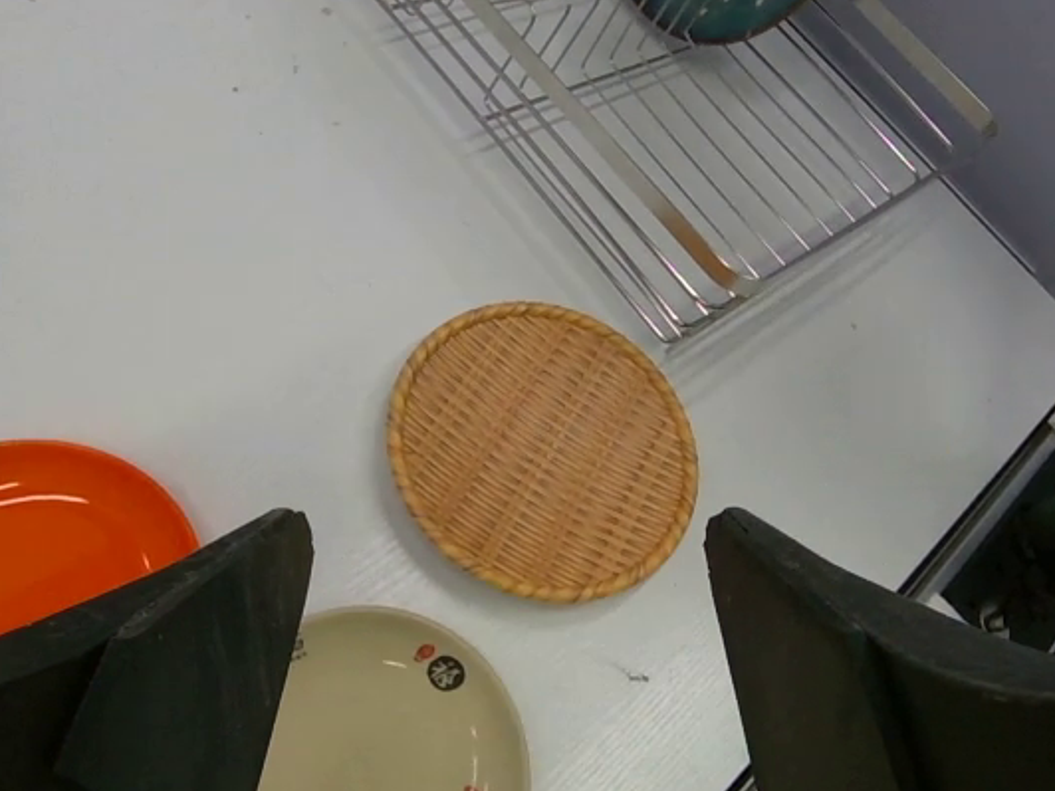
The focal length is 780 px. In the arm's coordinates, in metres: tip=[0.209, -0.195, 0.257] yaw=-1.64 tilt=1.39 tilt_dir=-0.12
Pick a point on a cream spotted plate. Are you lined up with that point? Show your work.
Cream spotted plate: at (395, 784)
Where the gripper would land if lowered vertically: (373, 708)
Gap right in the picture ~ 0.013 m
Gap up in the picture ~ -0.031 m
Picture right, in the arm's axes = (cos(yaw), sin(yaw)) = (cos(-1.64), sin(-1.64)) = (-0.069, -0.998)
Picture up, in the arm's axes = (-sin(yaw), cos(yaw)) = (0.998, -0.069)
Move = gap right * picture right + gap up * picture up = 0.013 * (-0.069, -0.998) + (-0.031) * (0.998, -0.069) = (-0.032, -0.011) m
New position = tip + move = (0.209, -0.195) + (-0.032, -0.011) = (0.177, -0.206) m
Distance to move = sqrt((-0.032)**2 + (-0.011)**2) = 0.034 m
Lined up (within 0.02 m)? 0.034 >= 0.02, so no
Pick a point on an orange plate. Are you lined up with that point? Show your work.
Orange plate: at (14, 530)
Where the gripper would land if lowered vertically: (373, 708)
Gap right in the picture ~ -0.164 m
Gap up in the picture ~ 0.067 m
Picture right, in the arm's axes = (cos(yaw), sin(yaw)) = (cos(-1.64), sin(-1.64)) = (-0.069, -0.998)
Picture up, in the arm's axes = (-sin(yaw), cos(yaw)) = (0.998, -0.069)
Move = gap right * picture right + gap up * picture up = -0.164 * (-0.069, -0.998) + 0.067 * (0.998, -0.069) = (0.078, 0.159) m
New position = tip + move = (0.209, -0.195) + (0.078, 0.159) = (0.287, -0.036) m
Distance to move = sqrt(0.078**2 + 0.159**2) = 0.177 m
Lined up (within 0.02 m)? 0.177 >= 0.02, so no
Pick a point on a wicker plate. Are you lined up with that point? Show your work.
Wicker plate: at (544, 451)
Where the gripper would land if lowered vertically: (373, 708)
Gap right in the picture ~ 0.080 m
Gap up in the picture ~ 0.140 m
Picture right, in the arm's axes = (cos(yaw), sin(yaw)) = (cos(-1.64), sin(-1.64)) = (-0.069, -0.998)
Picture up, in the arm's axes = (-sin(yaw), cos(yaw)) = (0.998, -0.069)
Move = gap right * picture right + gap up * picture up = 0.080 * (-0.069, -0.998) + 0.140 * (0.998, -0.069) = (0.134, -0.090) m
New position = tip + move = (0.209, -0.195) + (0.134, -0.090) = (0.343, -0.285) m
Distance to move = sqrt(0.134**2 + (-0.090)**2) = 0.161 m
Lined up (within 0.02 m)? 0.161 >= 0.02, so no
